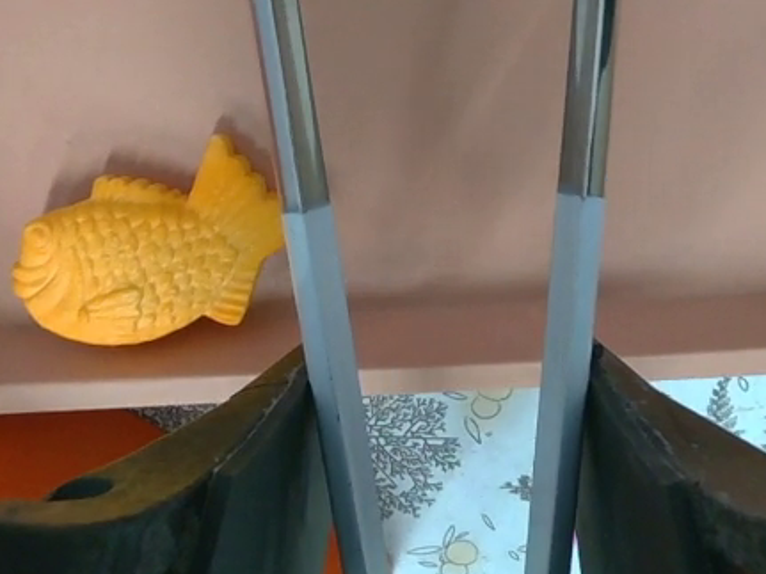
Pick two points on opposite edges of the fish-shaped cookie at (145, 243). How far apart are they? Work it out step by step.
Actual size ~ 3.4 cm
Edge pixels: (121, 176), (177, 329)
Size in pixels = sqrt((177 - 121)**2 + (329 - 176)**2) = 163 px
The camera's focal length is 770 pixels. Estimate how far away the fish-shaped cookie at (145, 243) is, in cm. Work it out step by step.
Distance from the camera = focal length * actual size / size in pixels = 770 * 3.4 / 163 = 16.1 cm
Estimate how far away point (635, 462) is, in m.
0.083
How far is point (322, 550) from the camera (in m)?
0.118
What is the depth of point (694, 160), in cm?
17.4
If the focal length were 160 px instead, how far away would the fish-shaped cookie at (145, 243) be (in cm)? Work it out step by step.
Distance from the camera = focal length * actual size / size in pixels = 160 * 3.4 / 163 = 3.3 cm
